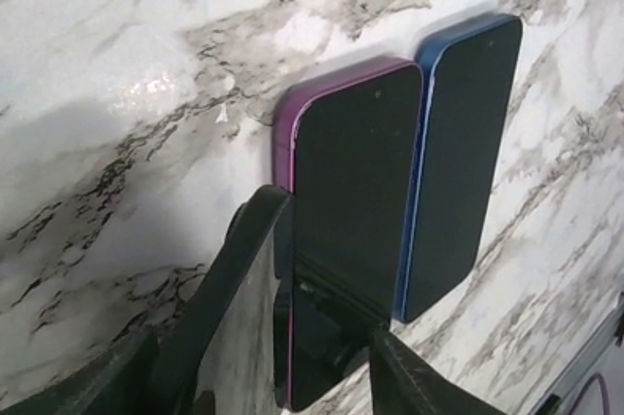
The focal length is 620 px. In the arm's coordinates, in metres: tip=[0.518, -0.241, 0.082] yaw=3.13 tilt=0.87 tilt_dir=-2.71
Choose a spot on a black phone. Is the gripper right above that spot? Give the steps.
Black phone: at (220, 360)
Where the gripper would land: (129, 264)
Offset right in the image ~ -0.012 m (measured parallel to the ground, though from here the point appears right of the landing spot)
Offset up in the image ~ 0.002 m
Image right, in the arm's axes = (cos(yaw), sin(yaw)) = (cos(3.13), sin(3.13)) = (-1.000, 0.012)
Image up, in the arm's axes = (-sin(yaw), cos(yaw)) = (-0.012, -1.000)
Move = offset right * image right + offset up * image up = -0.012 * (-1.000, 0.012) + 0.002 * (-0.012, -1.000) = (0.012, -0.002) m
Target = tip + move = (0.518, -0.241) + (0.012, -0.002) = (0.530, -0.243) m
Length of the move = sqrt(0.012**2 + (-0.002)**2) = 0.012 m
Lined up (within 0.02 m)? 0.012 < 0.02, so yes
